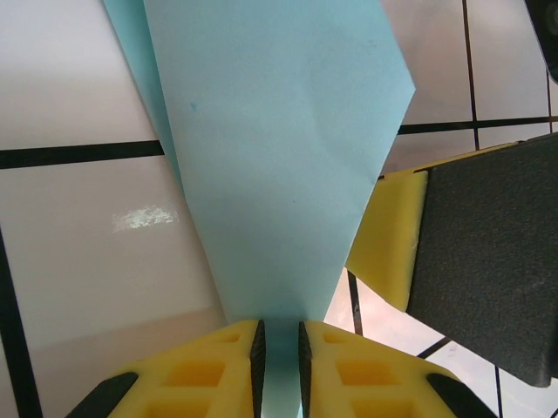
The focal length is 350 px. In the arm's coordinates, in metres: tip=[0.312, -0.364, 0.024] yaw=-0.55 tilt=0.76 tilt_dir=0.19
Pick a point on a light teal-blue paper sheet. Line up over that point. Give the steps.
Light teal-blue paper sheet: at (288, 91)
Spot straight below the gripper: (266, 329)
Offset right in the image ≈ -0.001 m
Offset up in the image ≈ 0.066 m
Image right, in the arm's axes = (cos(yaw), sin(yaw)) = (cos(-0.55), sin(-0.55)) = (0.853, -0.523)
Image up, in the arm's axes = (-sin(yaw), cos(yaw)) = (0.523, 0.853)
Move = offset right × image right + offset up × image up = -0.001 × (0.853, -0.523) + 0.066 × (0.523, 0.853) = (0.034, 0.057) m
New position = tip + move = (0.312, -0.364) + (0.034, 0.057) = (0.346, -0.307) m
Length of the move = √(0.034² + 0.057²) = 0.066 m
Lined up before moving (within 0.02 m)? 0.066 ≥ 0.02, so no
